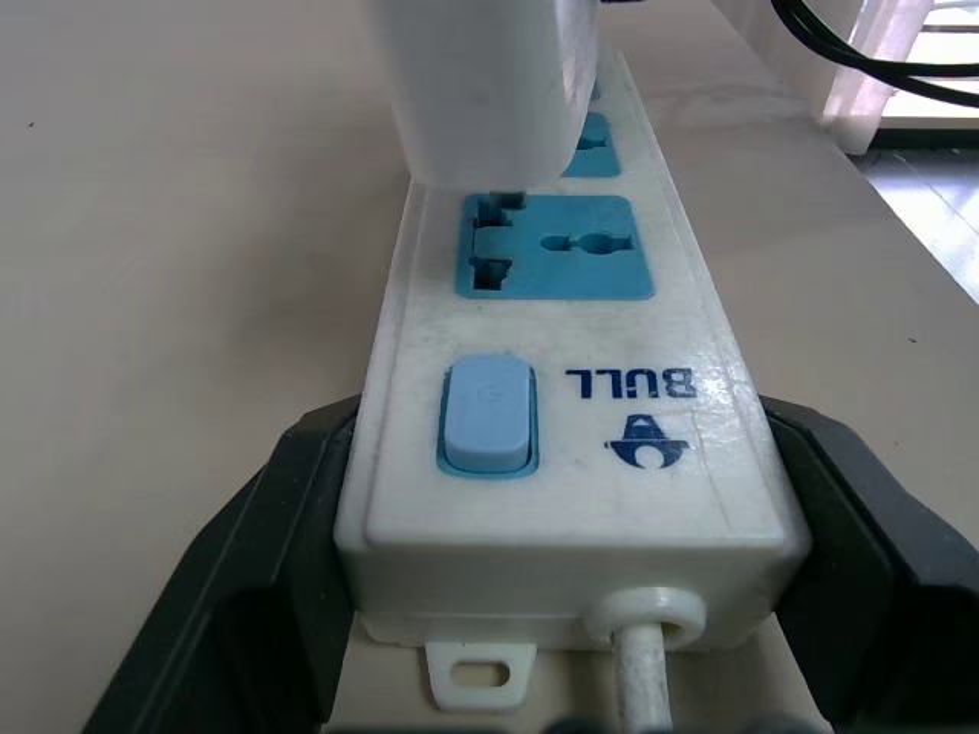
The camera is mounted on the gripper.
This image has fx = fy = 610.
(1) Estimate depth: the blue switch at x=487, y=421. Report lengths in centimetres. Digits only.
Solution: 7.8
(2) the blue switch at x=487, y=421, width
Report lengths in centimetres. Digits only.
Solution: 1.1
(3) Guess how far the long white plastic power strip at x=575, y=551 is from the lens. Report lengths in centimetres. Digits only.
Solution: 7.1
